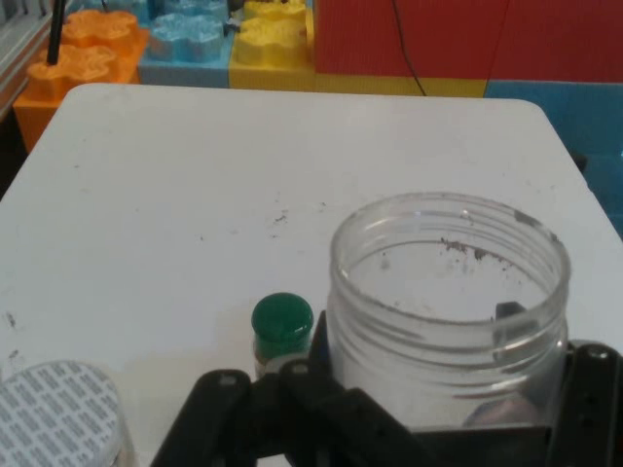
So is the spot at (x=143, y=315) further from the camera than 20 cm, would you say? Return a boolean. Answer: true
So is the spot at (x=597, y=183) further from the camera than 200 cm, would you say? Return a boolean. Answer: false
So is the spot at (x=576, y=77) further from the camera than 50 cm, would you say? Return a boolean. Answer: true
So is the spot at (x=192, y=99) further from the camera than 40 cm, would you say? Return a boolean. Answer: true
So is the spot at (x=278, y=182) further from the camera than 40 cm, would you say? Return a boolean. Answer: true
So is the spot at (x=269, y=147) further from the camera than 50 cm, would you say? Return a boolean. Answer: true
